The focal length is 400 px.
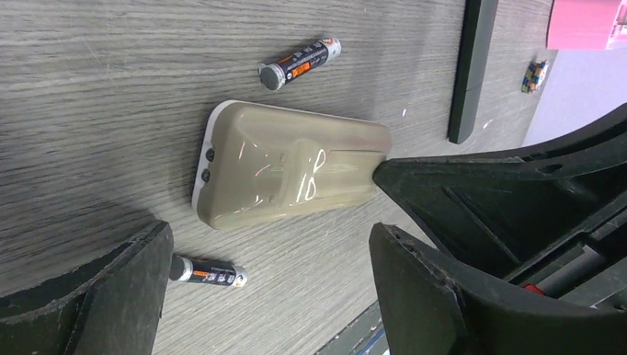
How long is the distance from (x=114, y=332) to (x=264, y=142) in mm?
83

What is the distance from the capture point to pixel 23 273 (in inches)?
4.38

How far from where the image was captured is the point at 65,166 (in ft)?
0.363

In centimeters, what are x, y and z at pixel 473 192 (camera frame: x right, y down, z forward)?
(7.6, 0.7, 19.4)

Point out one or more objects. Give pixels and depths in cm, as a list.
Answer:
- black flat bar (470,51): 31.5 cm
- batteries (301,61): 16.2 cm

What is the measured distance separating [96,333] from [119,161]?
0.060 m

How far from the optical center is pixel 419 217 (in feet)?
0.697

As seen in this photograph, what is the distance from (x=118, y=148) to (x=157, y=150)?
1.5 centimetres

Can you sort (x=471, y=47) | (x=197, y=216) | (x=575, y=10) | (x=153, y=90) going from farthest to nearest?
(x=575, y=10) → (x=471, y=47) → (x=197, y=216) → (x=153, y=90)

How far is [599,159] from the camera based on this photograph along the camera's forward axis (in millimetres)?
166

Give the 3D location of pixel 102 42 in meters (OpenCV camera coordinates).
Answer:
(-0.059, -0.038, 0.107)

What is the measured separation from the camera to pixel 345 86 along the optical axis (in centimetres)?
21.1

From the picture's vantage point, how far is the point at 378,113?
9.91 inches

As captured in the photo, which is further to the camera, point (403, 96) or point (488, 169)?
point (403, 96)

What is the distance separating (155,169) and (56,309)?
0.245 feet

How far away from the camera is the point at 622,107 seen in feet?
0.634

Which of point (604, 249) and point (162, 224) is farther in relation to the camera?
point (604, 249)

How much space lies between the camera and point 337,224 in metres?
0.263
